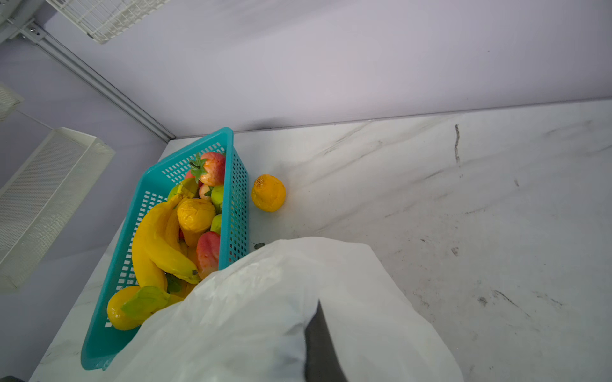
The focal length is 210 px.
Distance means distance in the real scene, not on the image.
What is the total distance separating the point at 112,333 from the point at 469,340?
20.11 inches

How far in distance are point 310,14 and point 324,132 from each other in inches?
7.90

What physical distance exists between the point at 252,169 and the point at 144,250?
0.818 ft

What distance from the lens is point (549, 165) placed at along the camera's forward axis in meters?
0.279

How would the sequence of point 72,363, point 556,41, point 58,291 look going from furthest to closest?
point 58,291 → point 72,363 → point 556,41

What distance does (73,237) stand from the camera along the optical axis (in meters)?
0.588

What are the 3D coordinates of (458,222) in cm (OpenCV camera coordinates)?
(21.2, 4.9, 29.1)

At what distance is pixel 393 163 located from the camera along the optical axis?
36.9 cm

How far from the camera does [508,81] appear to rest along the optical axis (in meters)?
0.320

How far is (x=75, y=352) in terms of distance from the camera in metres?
0.473

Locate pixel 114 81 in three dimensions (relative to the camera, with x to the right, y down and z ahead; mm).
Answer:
(-527, -274, 602)

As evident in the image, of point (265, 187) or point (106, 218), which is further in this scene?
point (106, 218)

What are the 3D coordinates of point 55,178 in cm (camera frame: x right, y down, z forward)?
(-58.1, -1.3, 50.5)

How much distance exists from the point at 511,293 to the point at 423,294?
8.8 cm

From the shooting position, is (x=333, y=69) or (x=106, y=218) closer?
(x=333, y=69)

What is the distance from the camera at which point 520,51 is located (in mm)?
286

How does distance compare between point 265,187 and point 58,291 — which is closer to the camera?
point 265,187

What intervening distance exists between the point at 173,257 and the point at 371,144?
0.378 m

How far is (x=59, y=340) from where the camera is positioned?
1.685 ft

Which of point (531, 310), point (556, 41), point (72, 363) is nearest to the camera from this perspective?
point (531, 310)

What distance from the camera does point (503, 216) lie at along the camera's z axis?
27.3 centimetres

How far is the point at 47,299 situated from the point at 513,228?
3.232ft

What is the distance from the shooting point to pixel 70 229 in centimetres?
58.3
